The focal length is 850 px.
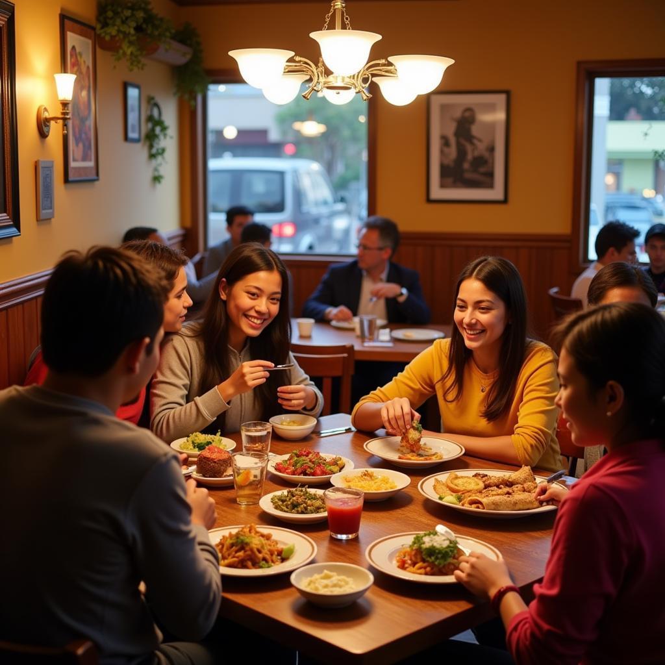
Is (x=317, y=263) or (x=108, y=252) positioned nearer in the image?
(x=108, y=252)

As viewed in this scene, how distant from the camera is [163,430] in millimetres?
2504

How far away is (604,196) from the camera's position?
20.2 feet

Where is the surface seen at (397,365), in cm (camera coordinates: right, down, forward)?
(36, 18, 467)

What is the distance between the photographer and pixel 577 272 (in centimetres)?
606

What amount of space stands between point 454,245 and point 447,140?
75 cm

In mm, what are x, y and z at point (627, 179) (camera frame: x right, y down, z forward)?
(2126, -1101, 6145)

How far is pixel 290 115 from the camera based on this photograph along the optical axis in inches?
264

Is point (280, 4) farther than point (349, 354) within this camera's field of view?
Yes

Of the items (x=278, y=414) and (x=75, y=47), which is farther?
(x=75, y=47)

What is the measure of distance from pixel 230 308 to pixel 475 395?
2.75 feet

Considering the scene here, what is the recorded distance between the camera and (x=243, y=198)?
6.79 metres

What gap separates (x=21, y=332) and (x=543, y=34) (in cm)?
404

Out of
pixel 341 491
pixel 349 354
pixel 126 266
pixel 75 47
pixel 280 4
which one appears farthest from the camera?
pixel 280 4

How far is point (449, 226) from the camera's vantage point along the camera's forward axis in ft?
20.4

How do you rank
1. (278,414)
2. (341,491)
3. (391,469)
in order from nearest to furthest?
1. (341,491)
2. (391,469)
3. (278,414)

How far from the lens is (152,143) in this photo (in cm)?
572

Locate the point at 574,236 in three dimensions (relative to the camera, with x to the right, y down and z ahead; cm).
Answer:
(171, -68, 602)

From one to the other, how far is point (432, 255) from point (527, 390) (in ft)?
12.6

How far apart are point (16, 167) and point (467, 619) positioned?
3.10 meters

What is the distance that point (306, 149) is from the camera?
672cm

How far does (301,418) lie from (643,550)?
56.9 inches

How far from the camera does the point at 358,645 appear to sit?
144 centimetres
